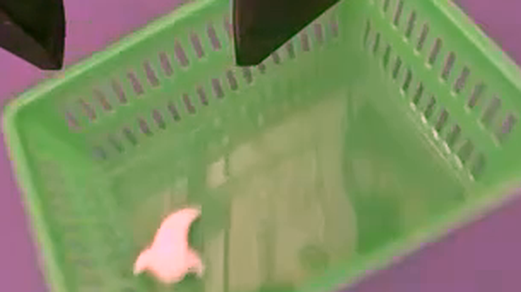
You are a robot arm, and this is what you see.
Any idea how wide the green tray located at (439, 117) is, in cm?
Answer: ~15.0 cm
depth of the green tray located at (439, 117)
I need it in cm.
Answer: ~20.1 cm
